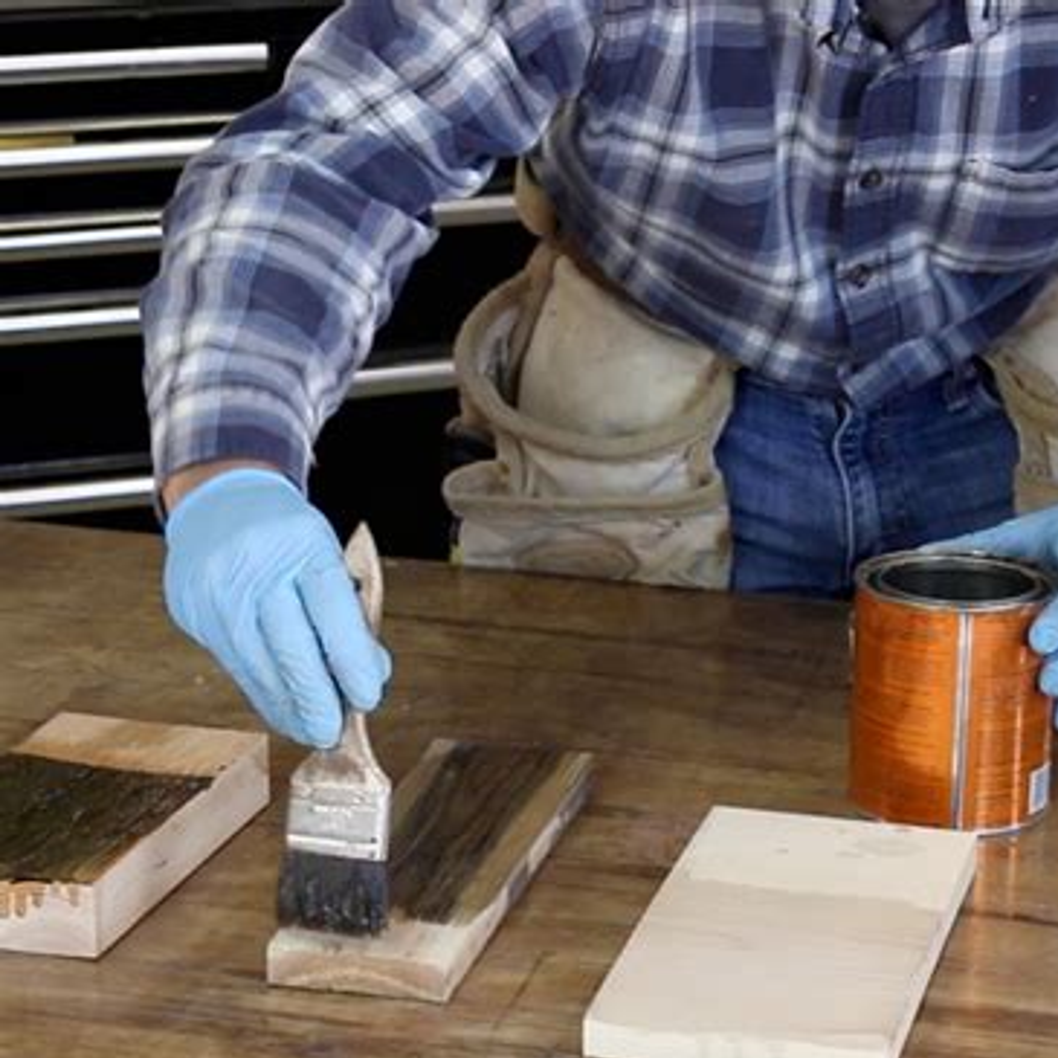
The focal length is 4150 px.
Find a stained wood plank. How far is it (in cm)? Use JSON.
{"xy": [786, 949], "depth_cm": 202.4}
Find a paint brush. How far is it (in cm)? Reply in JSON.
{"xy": [340, 810], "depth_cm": 202.5}
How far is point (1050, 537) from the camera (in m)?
2.264
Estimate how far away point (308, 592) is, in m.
2.095
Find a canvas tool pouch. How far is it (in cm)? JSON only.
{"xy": [589, 436], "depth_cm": 264.0}
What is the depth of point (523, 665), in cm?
243.2
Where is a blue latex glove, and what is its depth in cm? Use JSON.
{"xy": [273, 601], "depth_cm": 209.1}
